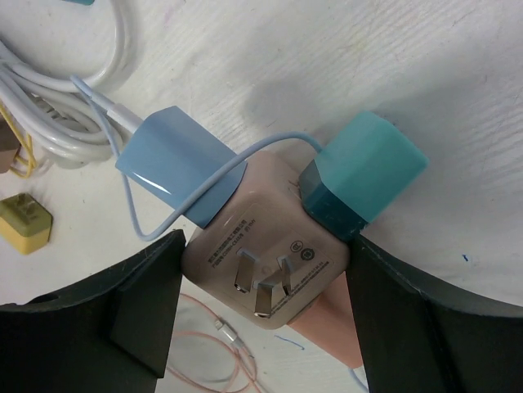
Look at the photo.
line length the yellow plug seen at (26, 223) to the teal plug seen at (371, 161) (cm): 31.2
